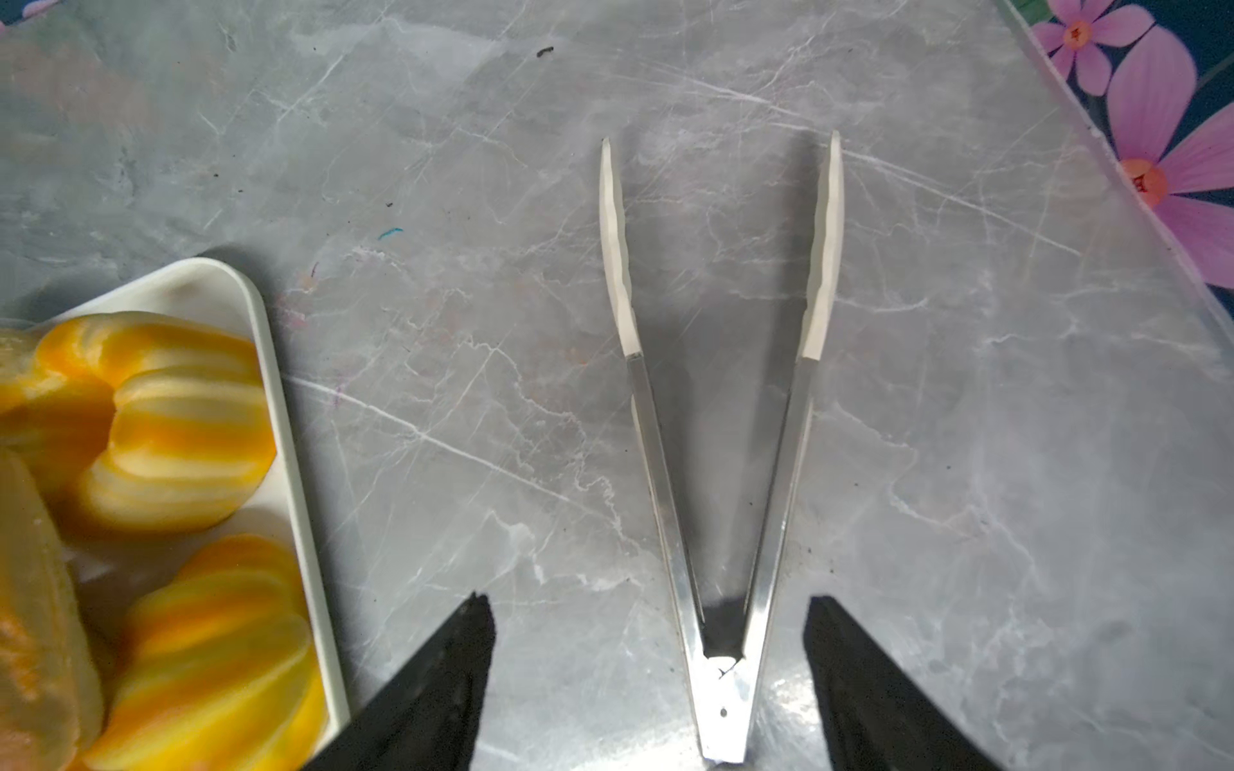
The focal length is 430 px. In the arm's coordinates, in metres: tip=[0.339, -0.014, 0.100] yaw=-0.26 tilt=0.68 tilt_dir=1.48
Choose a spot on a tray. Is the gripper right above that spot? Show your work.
Tray: pixel (199, 290)
Where the gripper would land: (668, 549)
Offset right in the picture ~ -0.232 m
Offset up in the picture ~ 0.114 m
Picture right, in the arm's axes = (cos(yaw), sin(yaw)) = (cos(-0.26), sin(-0.26)) = (0.966, -0.257)
Picture up, in the arm's axes = (-sin(yaw), cos(yaw)) = (0.257, 0.966)
Move = offset right * picture right + offset up * picture up = -0.232 * (0.966, -0.257) + 0.114 * (0.257, 0.966) = (-0.195, 0.170) m
Goal = tip + move = (0.339, -0.014) + (-0.195, 0.170) = (0.144, 0.156) m
Length of the move = sqrt((-0.195)**2 + 0.170**2) = 0.259 m
Lined up (within 0.02 m)? 0.259 >= 0.02, so no
